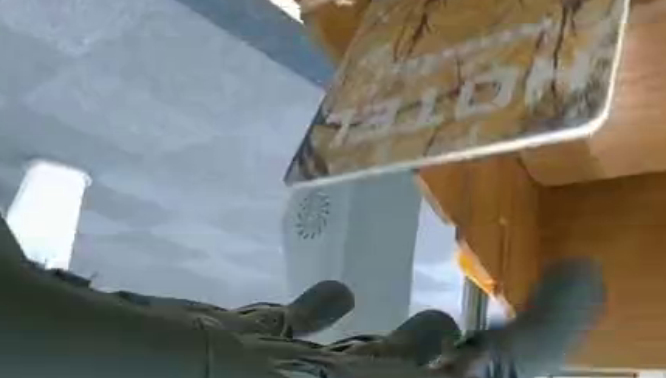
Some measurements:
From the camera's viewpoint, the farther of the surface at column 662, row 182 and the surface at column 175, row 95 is the surface at column 175, row 95.
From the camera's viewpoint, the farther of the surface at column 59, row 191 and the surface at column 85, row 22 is the surface at column 59, row 191.
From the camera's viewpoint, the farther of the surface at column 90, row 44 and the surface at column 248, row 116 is the surface at column 248, row 116.
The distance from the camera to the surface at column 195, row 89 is 1.96 metres.
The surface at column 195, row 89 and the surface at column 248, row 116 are 0.19 metres apart.
